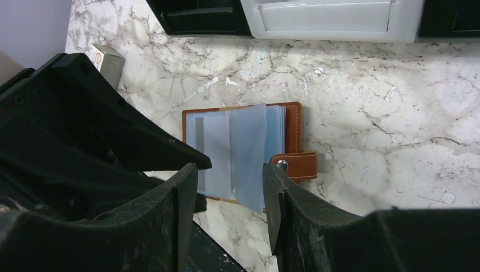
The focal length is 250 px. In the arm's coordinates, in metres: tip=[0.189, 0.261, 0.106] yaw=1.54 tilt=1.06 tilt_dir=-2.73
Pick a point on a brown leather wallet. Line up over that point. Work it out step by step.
Brown leather wallet: at (300, 160)
Going straight down, the gripper lands at: (296, 159)
Offset right in the image ≈ 0.016 m
Offset up in the image ≈ 0.001 m
Image right, in the arm's axes = (cos(yaw), sin(yaw)) = (cos(1.54), sin(1.54)) = (0.031, 1.000)
Image up, in the arm's axes = (-sin(yaw), cos(yaw)) = (-1.000, 0.031)
Move = offset right × image right + offset up × image up = 0.016 × (0.031, 1.000) + 0.001 × (-1.000, 0.031) = (-0.001, 0.016) m
Goal = tip + move = (0.189, 0.261) + (-0.001, 0.016) = (0.188, 0.277) m
Distance to move = √((-0.001)² + 0.016²) = 0.016 m
Already lined up (within 0.02 m)? 0.016 < 0.02, so yes
